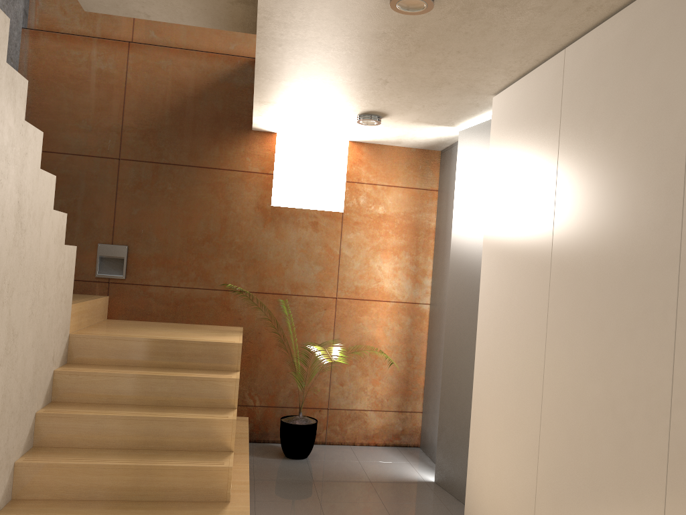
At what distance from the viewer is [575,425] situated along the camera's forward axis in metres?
2.37

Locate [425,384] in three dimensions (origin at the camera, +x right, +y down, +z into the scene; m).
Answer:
(0.70, 1.07, 4.99)

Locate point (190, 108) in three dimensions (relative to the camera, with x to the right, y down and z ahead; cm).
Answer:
(-122, -119, 476)

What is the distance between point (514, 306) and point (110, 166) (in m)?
3.30

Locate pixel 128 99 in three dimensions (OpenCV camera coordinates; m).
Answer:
(-1.69, -1.24, 4.68)

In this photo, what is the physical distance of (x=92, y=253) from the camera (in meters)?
4.62

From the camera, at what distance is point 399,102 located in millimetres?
3758

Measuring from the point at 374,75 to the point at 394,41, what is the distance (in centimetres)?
50

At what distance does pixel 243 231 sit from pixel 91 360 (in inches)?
63.4

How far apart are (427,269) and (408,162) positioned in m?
0.92

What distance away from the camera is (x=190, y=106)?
476 centimetres

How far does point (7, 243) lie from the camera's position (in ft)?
8.55

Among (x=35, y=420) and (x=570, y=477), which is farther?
(x=35, y=420)

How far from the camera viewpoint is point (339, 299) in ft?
16.2

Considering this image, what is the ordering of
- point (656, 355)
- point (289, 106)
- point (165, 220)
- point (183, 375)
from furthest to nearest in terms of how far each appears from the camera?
point (165, 220), point (289, 106), point (183, 375), point (656, 355)

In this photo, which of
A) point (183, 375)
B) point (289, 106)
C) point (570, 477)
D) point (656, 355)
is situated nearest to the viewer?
point (656, 355)

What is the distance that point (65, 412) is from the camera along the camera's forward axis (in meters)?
3.21

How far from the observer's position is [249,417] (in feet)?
15.8

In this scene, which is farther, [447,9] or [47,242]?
[47,242]

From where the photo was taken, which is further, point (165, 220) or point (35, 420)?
point (165, 220)

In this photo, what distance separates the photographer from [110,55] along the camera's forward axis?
4.66 meters

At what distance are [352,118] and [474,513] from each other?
2.67 m

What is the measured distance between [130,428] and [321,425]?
1993 millimetres
